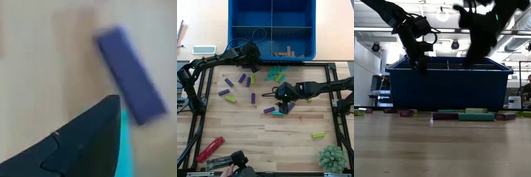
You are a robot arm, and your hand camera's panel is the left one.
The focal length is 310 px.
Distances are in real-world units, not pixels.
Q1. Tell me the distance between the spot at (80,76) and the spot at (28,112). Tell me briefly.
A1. Somewhere around 46 mm.

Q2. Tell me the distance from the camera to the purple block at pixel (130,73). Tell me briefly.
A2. It's 233 mm away.

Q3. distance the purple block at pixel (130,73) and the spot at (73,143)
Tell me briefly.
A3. Somewhere around 165 mm.

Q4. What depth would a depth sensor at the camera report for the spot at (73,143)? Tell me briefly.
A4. 73 mm from the camera.

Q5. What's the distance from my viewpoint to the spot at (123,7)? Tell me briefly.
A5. The depth is 252 mm.

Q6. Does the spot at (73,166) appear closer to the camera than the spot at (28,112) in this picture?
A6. Yes.

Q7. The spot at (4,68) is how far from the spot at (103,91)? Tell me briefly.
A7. About 79 mm apart.

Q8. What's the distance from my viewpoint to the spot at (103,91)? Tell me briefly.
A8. It's roughly 245 mm from the lens.

